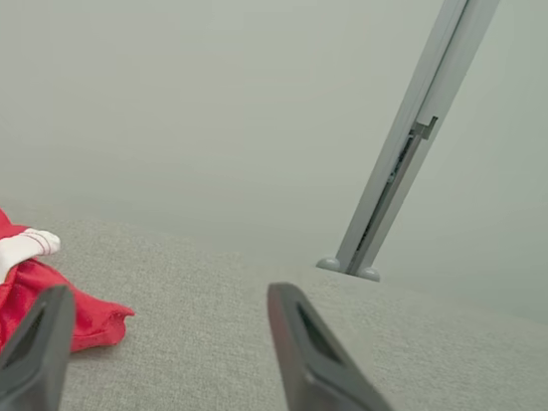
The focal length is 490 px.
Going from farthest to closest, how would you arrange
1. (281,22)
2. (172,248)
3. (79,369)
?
(281,22), (172,248), (79,369)

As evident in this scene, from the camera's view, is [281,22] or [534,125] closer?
[281,22]

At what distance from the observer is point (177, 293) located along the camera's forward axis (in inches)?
14.22

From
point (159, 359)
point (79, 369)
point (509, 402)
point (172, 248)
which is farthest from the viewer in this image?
point (172, 248)

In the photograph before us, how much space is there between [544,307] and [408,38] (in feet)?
1.736

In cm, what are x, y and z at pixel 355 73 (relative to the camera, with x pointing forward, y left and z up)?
(75.5, -11.1, 18.7)

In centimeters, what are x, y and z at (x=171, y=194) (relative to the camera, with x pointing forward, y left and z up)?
(79.4, 16.9, 1.9)

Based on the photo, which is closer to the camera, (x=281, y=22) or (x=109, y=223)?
(x=109, y=223)

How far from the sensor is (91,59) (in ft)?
2.323

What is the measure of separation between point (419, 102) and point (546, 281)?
1.292 feet

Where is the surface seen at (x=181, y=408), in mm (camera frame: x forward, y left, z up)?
(250, 50, -110)

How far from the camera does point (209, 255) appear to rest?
0.449 m

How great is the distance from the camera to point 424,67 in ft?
2.503

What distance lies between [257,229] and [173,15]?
35.2 cm

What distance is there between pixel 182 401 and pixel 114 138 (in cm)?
57.8

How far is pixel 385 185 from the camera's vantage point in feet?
2.707

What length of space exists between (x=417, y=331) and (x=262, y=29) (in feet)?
1.579

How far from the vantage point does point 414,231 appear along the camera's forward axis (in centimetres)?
85.3

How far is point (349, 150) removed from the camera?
795 mm

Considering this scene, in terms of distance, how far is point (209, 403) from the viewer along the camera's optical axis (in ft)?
0.854

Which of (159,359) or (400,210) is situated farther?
(400,210)

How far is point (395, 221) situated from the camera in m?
0.844

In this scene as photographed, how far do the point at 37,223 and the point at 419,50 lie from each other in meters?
0.581
